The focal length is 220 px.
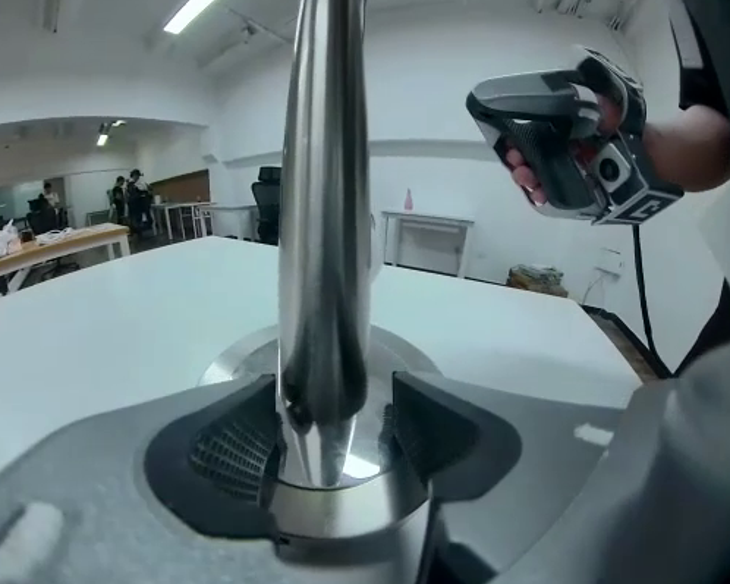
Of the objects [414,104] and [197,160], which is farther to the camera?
[197,160]

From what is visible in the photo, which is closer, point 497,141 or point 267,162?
point 497,141

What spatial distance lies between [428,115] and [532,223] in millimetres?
1519

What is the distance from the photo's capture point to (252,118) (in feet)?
8.016

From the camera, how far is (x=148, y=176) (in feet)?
12.844

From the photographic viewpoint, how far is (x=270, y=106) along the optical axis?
2.284 meters

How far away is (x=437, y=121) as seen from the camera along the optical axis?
1.829 meters

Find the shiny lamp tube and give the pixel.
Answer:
(324, 192)

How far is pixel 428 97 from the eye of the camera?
173.5 cm

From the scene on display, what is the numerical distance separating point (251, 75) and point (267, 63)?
0.361 m

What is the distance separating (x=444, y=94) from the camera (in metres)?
1.673

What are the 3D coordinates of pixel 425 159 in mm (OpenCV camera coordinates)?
(677, -1369, 2063)

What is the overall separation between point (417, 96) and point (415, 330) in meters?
2.585

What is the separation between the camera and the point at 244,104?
237.2 centimetres

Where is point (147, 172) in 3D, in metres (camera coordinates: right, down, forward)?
(-6.126, -3.302, 3.862)

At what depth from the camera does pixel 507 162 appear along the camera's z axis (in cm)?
15.0

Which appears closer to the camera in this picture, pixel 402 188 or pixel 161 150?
pixel 402 188

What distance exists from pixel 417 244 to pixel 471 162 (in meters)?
1.067
